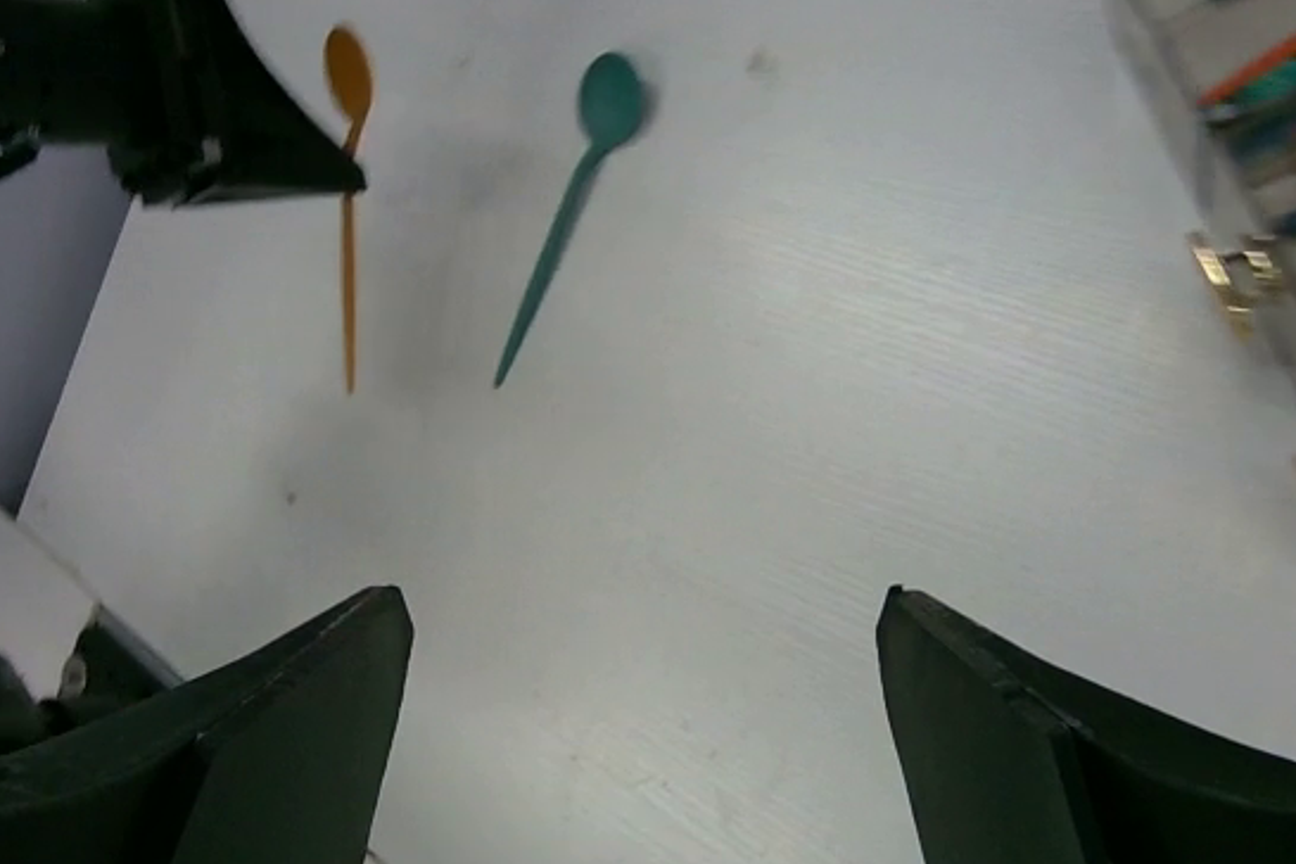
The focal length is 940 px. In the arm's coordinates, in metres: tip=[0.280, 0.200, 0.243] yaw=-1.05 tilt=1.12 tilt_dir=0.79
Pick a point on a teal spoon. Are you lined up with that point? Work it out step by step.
Teal spoon: pixel (611, 98)
Where the gripper would land if lowered vertically: (955, 634)
Offset right in the picture ≈ -0.143 m
Offset up in the picture ≈ 0.262 m
Picture right, in the arm's axes = (cos(yaw), sin(yaw)) = (cos(-1.05), sin(-1.05)) = (0.498, -0.867)
Picture up, in the arm's axes = (-sin(yaw), cos(yaw)) = (0.867, 0.498)
Move = offset right · picture right + offset up · picture up = -0.143 · (0.498, -0.867) + 0.262 · (0.867, 0.498) = (0.156, 0.254) m
New position = tip + move = (0.280, 0.200) + (0.156, 0.254) = (0.436, 0.454) m
Length of the move = √(0.156² + 0.254²) = 0.298 m
Lined up (within 0.02 m)? 0.298 ≥ 0.02, so no
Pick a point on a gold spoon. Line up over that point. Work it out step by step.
Gold spoon: pixel (352, 81)
Where the gripper would land if lowered vertically: (955, 634)
Offset right in the picture ≈ -0.274 m
Offset up in the picture ≈ 0.288 m
Picture right, in the arm's axes = (cos(yaw), sin(yaw)) = (cos(-1.05), sin(-1.05)) = (0.498, -0.867)
Picture up, in the arm's axes = (-sin(yaw), cos(yaw)) = (0.867, 0.498)
Move = offset right · picture right + offset up · picture up = -0.274 · (0.498, -0.867) + 0.288 · (0.867, 0.498) = (0.113, 0.381) m
New position = tip + move = (0.280, 0.200) + (0.113, 0.381) = (0.393, 0.581) m
Length of the move = √(0.113² + 0.381²) = 0.397 m
Already lined up (within 0.02 m)? 0.397 ≥ 0.02, so no
